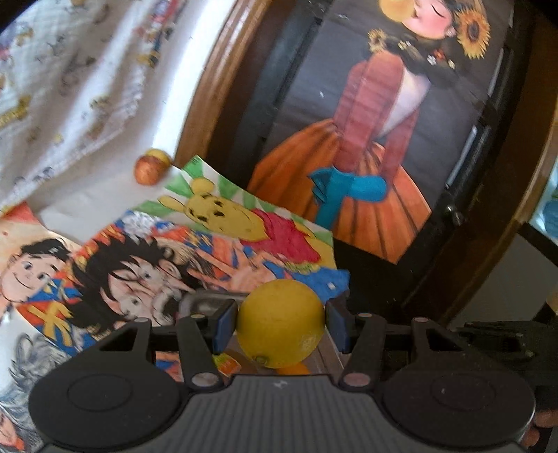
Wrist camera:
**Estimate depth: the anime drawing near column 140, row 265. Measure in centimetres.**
It's 29.0 centimetres away.

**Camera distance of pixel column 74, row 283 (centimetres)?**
Its depth is about 21.5 centimetres.

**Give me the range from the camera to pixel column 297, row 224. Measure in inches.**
The depth is 22.8 inches.

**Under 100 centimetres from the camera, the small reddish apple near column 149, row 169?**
Yes.

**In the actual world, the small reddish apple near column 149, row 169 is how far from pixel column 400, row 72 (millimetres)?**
Roughly 725 millimetres.

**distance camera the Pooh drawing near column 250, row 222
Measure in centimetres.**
It's 50.9 centimetres away.

